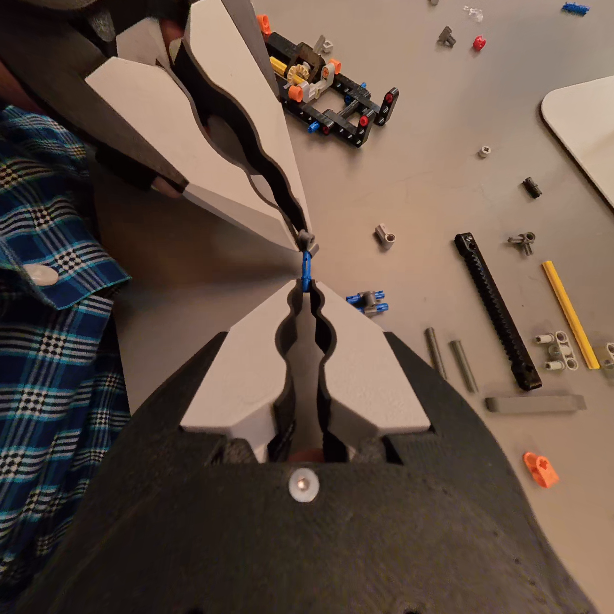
Guess how far pixel (267, 219) is from the lens. Report lengths in millimetres. Reply in plain English.
Measured from the camera, pixel (267, 219) is 129 mm away.
Depth reading at pixel (200, 373)? Report lengths in millimetres. Reply in plain English.
Pixel (200, 373) sits 77 mm from the camera.
Which is the more distant of pixel (499, 536) and pixel (606, 45)? Reply in plain English.
Between pixel (499, 536) and pixel (606, 45), the greater distance from the camera belongs to pixel (606, 45).
Tell me the distance from the viewpoint to pixel (348, 309). Report lengths in millimetres. Reply in plain English.
The depth of pixel (348, 309) is 107 mm.
Pixel (523, 192) is how far from the camera? Report lengths in millimetres. Reply in plain English.
The distance between the camera and pixel (523, 192) comes out to 194 mm.
